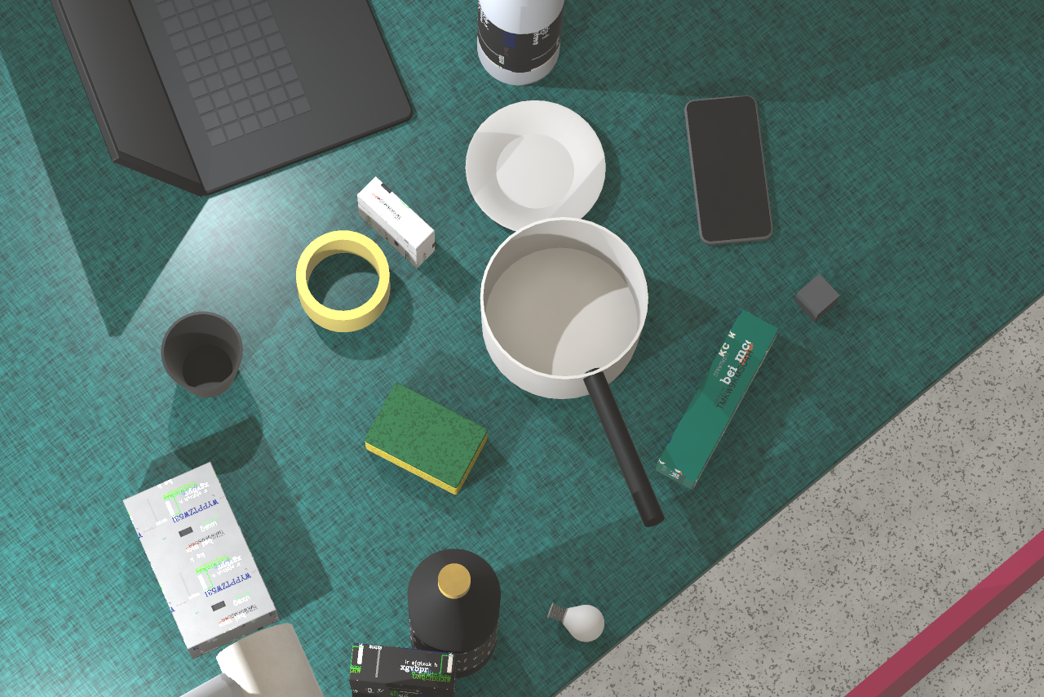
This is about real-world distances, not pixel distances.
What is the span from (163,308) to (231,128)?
8.02 inches

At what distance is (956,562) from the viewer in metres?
3.848

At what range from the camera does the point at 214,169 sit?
10.733 ft

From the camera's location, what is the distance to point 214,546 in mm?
3115

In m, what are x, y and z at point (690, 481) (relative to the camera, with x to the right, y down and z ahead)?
(0.171, 0.136, 3.180)

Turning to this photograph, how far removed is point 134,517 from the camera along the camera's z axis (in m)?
3.121

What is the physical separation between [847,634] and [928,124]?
30.59 inches

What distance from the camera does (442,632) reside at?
292.2 centimetres

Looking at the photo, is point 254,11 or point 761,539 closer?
point 254,11

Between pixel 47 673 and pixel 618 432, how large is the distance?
24.57 inches

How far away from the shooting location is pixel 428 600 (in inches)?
114.36

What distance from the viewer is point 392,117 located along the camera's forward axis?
329.1 cm

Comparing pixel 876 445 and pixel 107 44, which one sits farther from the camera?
pixel 876 445

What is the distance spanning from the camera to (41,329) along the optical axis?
323.6cm

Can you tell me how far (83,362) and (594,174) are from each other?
56.6 cm

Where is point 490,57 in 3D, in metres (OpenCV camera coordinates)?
(-0.033, -0.304, 3.267)
